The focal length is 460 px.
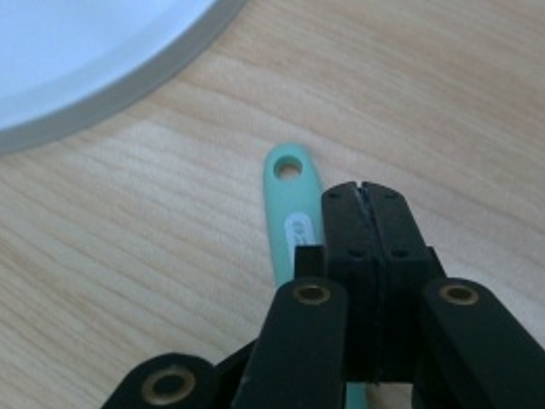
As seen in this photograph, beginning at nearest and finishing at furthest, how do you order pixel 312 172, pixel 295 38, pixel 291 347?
pixel 291 347 → pixel 312 172 → pixel 295 38

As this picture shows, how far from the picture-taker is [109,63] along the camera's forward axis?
14.2 cm

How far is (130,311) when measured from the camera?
12.7 centimetres

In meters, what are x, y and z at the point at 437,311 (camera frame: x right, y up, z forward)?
(0.024, -0.016, 0.065)

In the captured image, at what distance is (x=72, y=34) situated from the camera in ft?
0.492

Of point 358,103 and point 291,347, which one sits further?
point 358,103

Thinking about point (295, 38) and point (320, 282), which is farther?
point (295, 38)

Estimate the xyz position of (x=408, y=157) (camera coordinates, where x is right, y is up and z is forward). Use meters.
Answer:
(0.039, 0.013, 0.127)

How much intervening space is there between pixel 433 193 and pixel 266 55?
0.228 ft

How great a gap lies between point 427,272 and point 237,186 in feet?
0.232

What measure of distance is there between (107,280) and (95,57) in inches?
2.70

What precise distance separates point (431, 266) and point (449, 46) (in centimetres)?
9.1

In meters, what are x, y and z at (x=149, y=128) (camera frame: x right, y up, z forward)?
(-0.038, 0.024, 0.145)

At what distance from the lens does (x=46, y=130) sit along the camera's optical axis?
0.145 metres

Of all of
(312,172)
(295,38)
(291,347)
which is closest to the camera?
(291,347)

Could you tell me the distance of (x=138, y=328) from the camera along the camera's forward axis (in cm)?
12.5

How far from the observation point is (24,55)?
0.150 metres

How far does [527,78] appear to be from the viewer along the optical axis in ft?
0.421

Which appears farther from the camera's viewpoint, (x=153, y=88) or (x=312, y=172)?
(x=153, y=88)

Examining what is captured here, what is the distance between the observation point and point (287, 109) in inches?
5.47

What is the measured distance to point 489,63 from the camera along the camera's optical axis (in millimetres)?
132

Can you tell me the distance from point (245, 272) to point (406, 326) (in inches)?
2.26

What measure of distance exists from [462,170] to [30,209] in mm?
127
